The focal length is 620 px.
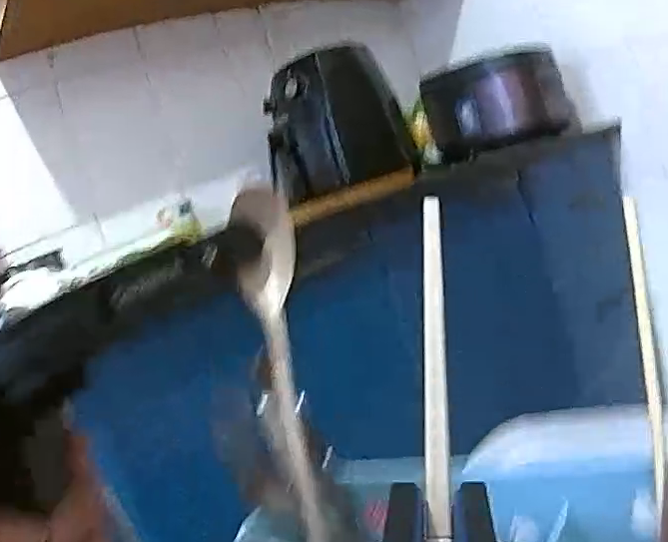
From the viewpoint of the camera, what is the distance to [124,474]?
0.64 meters

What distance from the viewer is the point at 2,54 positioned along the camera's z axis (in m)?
1.03

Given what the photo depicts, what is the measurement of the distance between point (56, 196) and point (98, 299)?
3.541 feet

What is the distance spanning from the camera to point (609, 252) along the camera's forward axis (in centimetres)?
128.0

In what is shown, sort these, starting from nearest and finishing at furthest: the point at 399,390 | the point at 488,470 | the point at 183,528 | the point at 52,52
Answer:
1. the point at 488,470
2. the point at 183,528
3. the point at 399,390
4. the point at 52,52

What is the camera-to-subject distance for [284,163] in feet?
3.71

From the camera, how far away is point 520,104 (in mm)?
1194

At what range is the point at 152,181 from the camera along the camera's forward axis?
1.23 metres

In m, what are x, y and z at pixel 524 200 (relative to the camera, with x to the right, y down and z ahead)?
(0.353, -0.138, 1.105)

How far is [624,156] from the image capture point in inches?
52.19

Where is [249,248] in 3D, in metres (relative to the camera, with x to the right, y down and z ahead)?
(-0.037, -0.010, 0.269)

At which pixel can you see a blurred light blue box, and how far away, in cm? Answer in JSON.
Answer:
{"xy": [581, 462], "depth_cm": 20.2}

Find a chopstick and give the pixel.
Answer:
(433, 352)

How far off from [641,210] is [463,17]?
69.4 cm

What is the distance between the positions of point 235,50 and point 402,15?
0.57 meters

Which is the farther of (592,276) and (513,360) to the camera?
(592,276)

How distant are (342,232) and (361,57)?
0.46m

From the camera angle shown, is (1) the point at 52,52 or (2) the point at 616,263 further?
(2) the point at 616,263

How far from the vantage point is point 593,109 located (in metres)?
1.35
